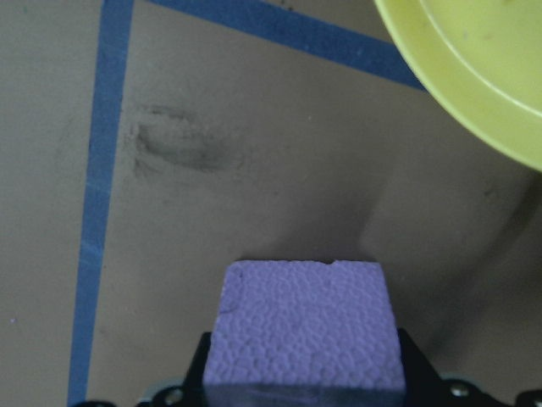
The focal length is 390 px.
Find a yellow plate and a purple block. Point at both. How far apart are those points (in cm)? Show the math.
Yellow plate: pixel (472, 51), depth: about 11.1 cm
Purple block: pixel (306, 332), depth: about 11.8 cm
Difference across the image: about 9.5 cm
Depth difference = 11.8 - 11.1 = 0.7 cm
Straight-line distance = sqrt(difference across the image^2 + depth difference^2) = sqrt(9.5^2 + 0.7^2) = 9.5 cm
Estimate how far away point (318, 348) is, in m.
0.113
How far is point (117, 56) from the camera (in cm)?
12.8
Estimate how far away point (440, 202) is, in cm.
13.9
